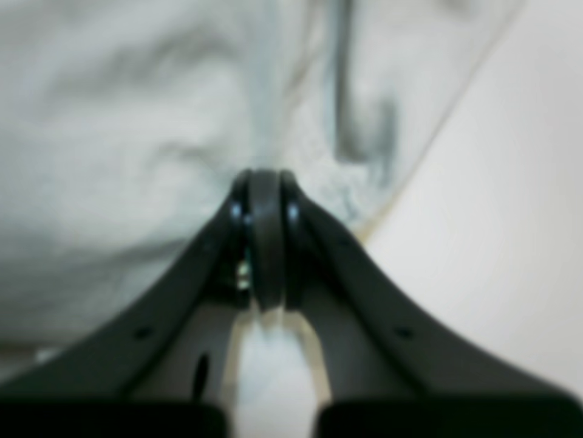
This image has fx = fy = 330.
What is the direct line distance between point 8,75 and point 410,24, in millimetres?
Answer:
Somewhere around 143 millimetres.
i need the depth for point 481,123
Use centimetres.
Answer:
It's 13.1 centimetres away.
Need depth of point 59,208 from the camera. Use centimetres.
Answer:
Depth: 10.6 centimetres.
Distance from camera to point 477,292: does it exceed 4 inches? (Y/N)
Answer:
Y
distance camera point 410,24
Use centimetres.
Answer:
Roughly 12.8 centimetres from the viewpoint.
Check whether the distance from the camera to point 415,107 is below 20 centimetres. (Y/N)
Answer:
Y
